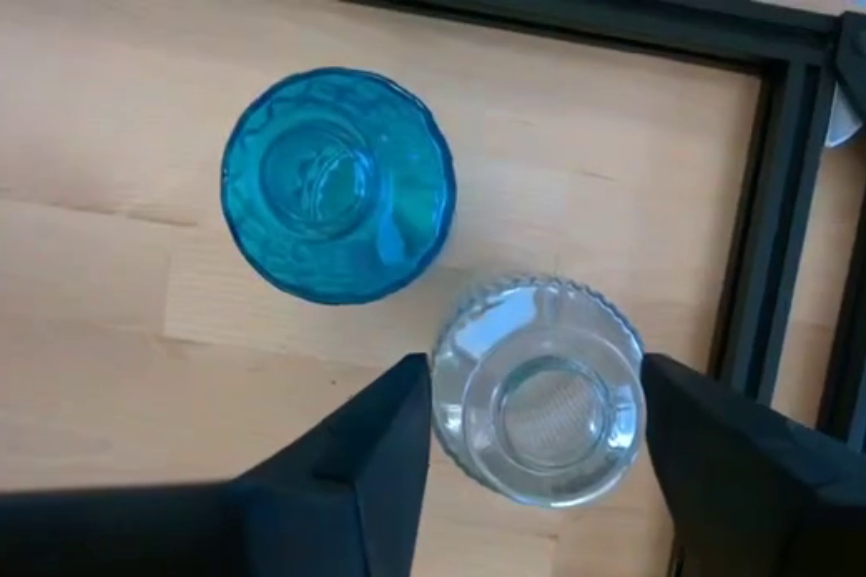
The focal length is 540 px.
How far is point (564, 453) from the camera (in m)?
0.109
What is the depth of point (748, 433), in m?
0.072
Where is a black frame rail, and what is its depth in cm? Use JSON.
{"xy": [785, 250], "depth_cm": 22.0}
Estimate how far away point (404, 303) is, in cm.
23.0
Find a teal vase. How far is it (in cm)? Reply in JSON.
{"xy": [336, 183], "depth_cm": 13.7}
